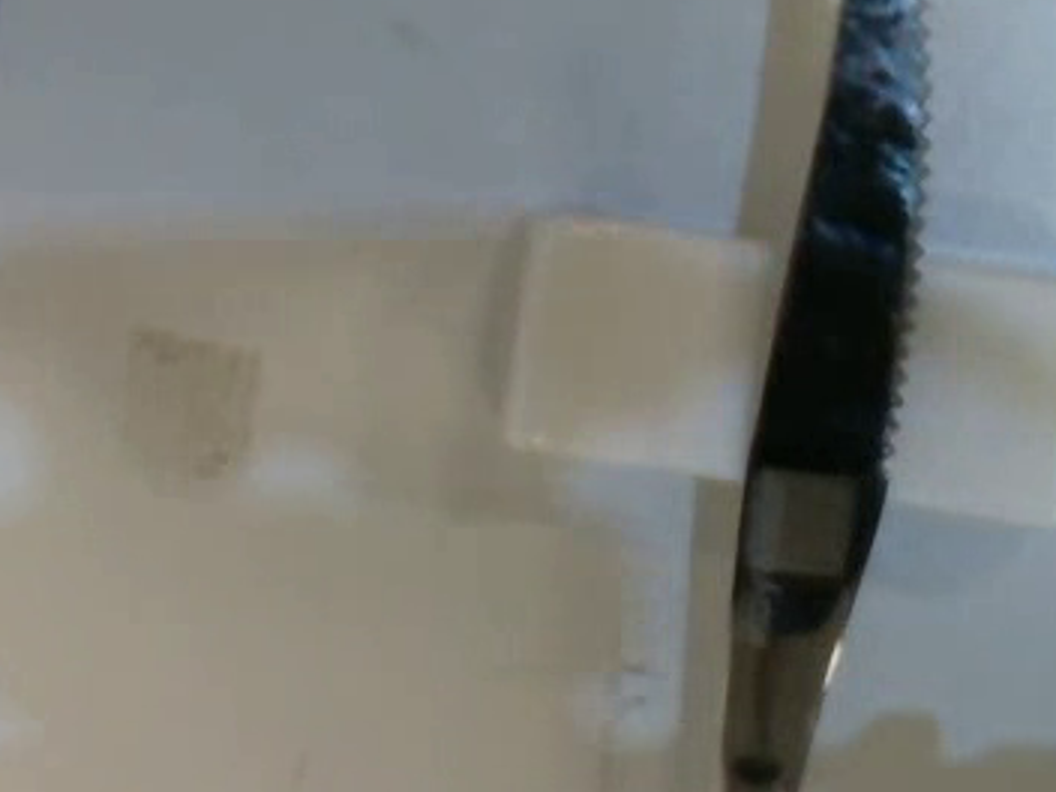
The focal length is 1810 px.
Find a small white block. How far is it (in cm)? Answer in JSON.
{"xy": [625, 385], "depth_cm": 24.0}
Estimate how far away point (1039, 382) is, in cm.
23.0
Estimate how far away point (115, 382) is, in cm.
26.5
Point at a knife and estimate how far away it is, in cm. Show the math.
Position in the image: (808, 610)
Endpoints: (743, 516), (873, 540)
Size in the image = sqrt((873 - 743)^2 + (540 - 516)^2) = 132 px
True size ≈ 1.7 cm
Distance from the camera = focal length * true size / size in the image = 1810 * 1.7 / 132 = 23.3 cm
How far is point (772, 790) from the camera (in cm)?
25.7
